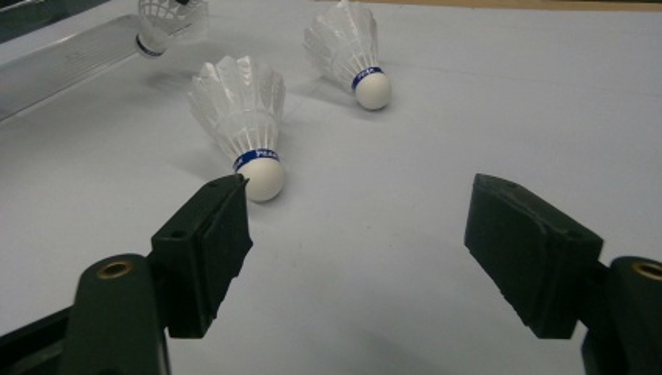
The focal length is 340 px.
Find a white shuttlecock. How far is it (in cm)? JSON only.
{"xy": [341, 33], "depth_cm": 24.4}
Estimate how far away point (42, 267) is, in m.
0.18
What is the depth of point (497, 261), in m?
0.09
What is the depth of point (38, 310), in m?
0.16
